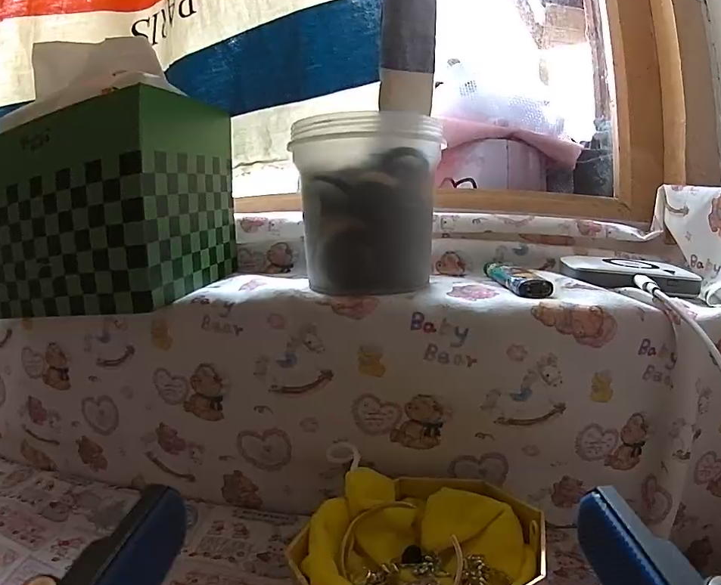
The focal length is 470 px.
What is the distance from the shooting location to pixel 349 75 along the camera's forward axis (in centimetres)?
28.3

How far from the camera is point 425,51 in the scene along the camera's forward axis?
24.9 cm

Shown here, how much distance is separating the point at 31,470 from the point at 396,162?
0.377 meters

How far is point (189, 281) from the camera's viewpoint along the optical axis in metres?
0.289

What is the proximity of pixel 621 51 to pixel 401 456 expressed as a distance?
0.400 meters

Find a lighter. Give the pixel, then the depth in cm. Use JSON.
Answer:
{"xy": [519, 279], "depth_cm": 25.8}

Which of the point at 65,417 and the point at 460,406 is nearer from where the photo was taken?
the point at 460,406

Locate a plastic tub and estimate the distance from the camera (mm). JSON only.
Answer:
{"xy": [364, 207], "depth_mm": 257}

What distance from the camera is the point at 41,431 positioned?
0.987 ft

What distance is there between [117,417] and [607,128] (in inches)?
19.14

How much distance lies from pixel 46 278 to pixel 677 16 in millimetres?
529

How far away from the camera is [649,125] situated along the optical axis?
344 mm

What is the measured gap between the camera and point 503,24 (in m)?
0.400

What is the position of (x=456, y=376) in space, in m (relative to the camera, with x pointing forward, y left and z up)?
(0.240, -0.051, -0.044)

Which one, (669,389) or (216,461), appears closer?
(669,389)

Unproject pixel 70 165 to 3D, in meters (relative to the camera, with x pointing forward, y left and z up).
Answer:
(0.231, 0.172, 0.081)

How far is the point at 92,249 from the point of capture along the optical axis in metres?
0.241

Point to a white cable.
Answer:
(713, 351)

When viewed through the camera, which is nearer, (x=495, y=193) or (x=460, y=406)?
(x=460, y=406)

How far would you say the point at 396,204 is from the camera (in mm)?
258
